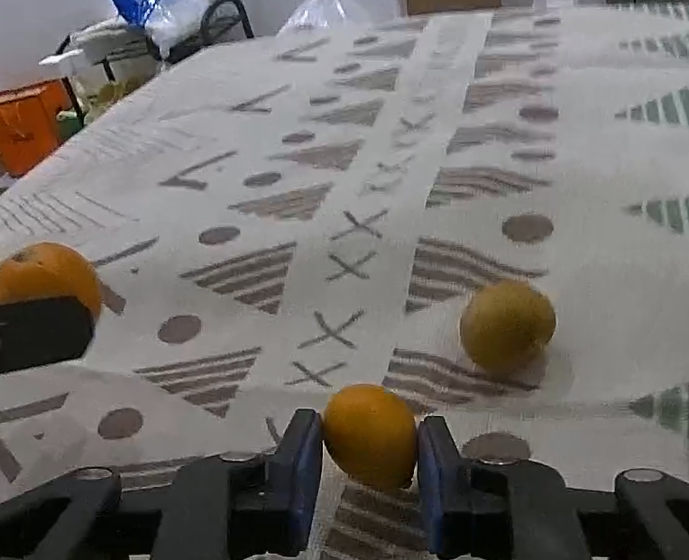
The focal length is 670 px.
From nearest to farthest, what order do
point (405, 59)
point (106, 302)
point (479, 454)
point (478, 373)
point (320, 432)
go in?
point (320, 432) < point (479, 454) < point (478, 373) < point (106, 302) < point (405, 59)

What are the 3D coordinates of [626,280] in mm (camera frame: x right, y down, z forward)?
(90, 1, 203)

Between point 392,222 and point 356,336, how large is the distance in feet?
0.173

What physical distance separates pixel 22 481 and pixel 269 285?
0.381 ft

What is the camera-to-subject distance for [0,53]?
88.48 inches

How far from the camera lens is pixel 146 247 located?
0.290 metres

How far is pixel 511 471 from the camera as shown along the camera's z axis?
3.81 inches

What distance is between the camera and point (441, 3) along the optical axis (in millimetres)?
1571

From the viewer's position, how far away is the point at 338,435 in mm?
132

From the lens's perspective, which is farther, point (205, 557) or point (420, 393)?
point (420, 393)

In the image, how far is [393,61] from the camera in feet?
1.328

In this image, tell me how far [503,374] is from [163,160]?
257mm

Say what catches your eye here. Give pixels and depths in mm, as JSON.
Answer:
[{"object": "small orange fruit", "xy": [370, 435], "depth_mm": 130}, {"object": "yellow-green fruit", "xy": [508, 326], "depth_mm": 184}]

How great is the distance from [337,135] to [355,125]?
11 mm

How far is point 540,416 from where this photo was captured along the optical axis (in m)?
0.178

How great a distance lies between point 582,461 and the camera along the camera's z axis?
0.531ft

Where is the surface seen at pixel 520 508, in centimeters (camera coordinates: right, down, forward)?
(2.3, 3.0, 8.3)
